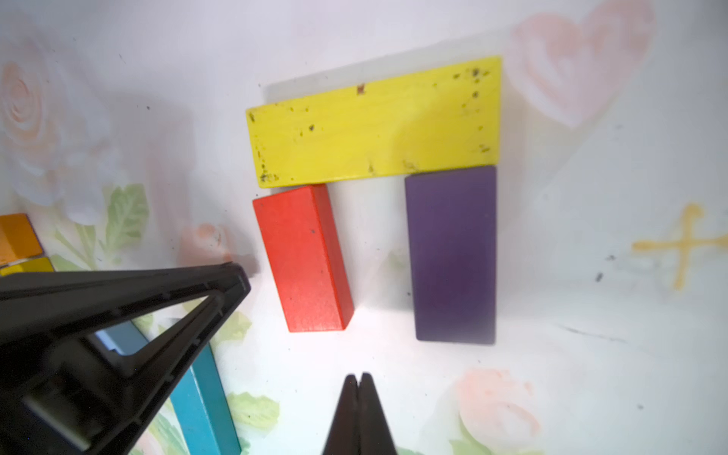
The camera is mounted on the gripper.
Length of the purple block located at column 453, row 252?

About 5.9 cm.

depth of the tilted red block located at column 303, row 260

About 10.6 cm.

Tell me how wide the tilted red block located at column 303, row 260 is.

About 3.1 cm.

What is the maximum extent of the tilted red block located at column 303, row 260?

About 5.8 cm.

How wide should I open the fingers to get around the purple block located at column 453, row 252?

About 2.8 cm.

